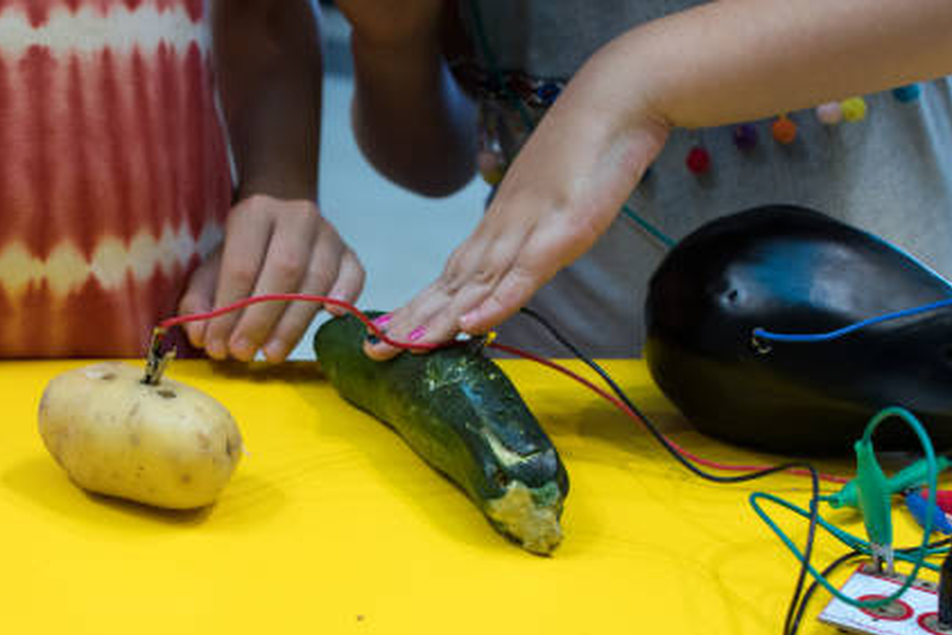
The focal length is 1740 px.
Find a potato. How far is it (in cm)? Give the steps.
Location: (139, 437)
Edge pixels: (41, 403), (236, 466)
Apparent size = sqrt((236 - 41)**2 + (466 - 403)**2) = 205 px
True size ~ 8.9 cm
Depth = focal length * true size / apparent size = 1740 * 8.9 / 205 = 75.5 cm
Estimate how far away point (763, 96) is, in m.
0.818
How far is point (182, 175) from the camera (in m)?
0.994
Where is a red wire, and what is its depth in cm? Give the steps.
Location: (448, 342)
Edge pixels: (163, 322), (842, 477)
Apparent size = sqrt((842 - 163)**2 + (477 - 322)**2) = 696 px
True size ~ 35.2 cm
Depth = focal length * true size / apparent size = 1740 * 35.2 / 696 = 88.0 cm
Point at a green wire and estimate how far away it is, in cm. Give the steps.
Location: (855, 541)
Edge pixels: (810, 575), (932, 444)
Apparent size = sqrt((932 - 810)**2 + (575 - 444)**2) = 179 px
True size ~ 7.4 cm
Depth = focal length * true size / apparent size = 1740 * 7.4 / 179 = 71.9 cm
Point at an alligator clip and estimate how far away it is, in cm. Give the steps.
Location: (873, 505)
Edge pixels: (862, 439), (885, 572)
Apparent size = sqrt((885 - 862)**2 + (572 - 439)**2) = 135 px
True size ~ 5.5 cm
Depth = focal length * true size / apparent size = 1740 * 5.5 / 135 = 70.9 cm
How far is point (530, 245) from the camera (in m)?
0.831
